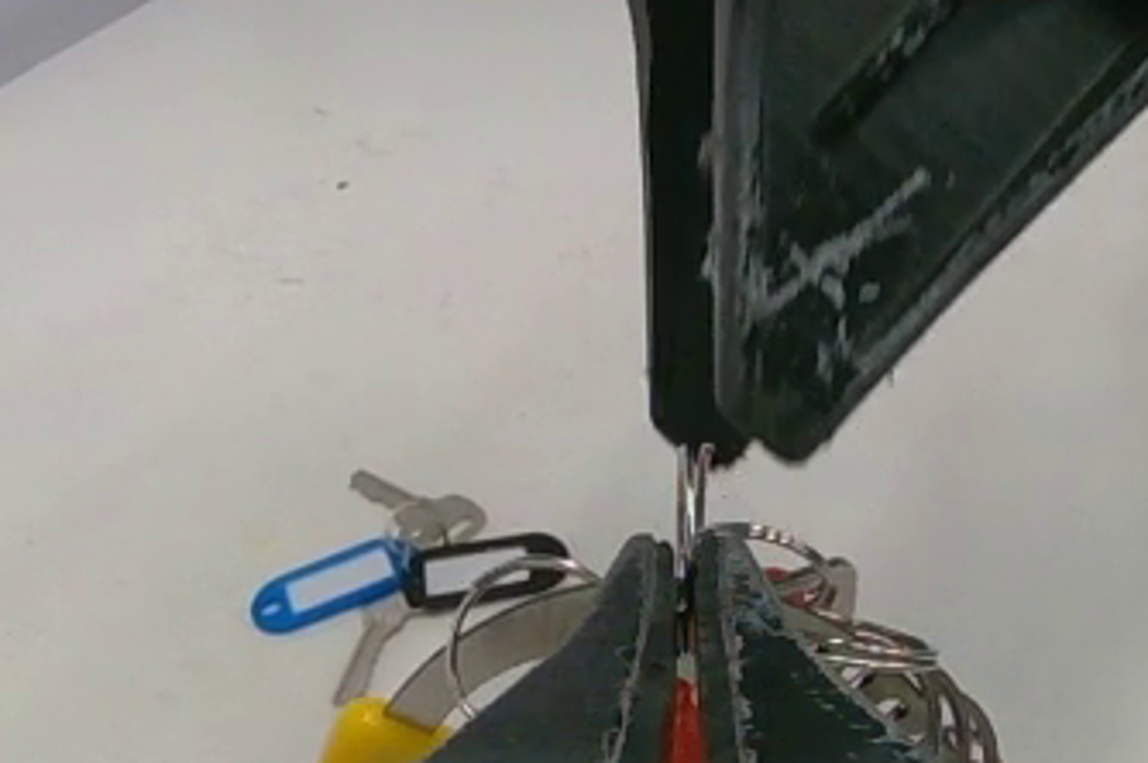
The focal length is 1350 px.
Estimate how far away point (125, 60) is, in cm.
72.4
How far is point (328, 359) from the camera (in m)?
0.485
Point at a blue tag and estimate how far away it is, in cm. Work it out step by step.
Position in the image: (362, 575)
Endpoints: (251, 614), (403, 560)
Size in the image = √((403 − 251)² + (614 − 560)²) = 161 px
Physical size ≈ 4.6 cm
Distance = focal length × physical size / size in the image = 1350 × 4.6 / 161 = 38.6 cm
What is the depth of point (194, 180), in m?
0.604
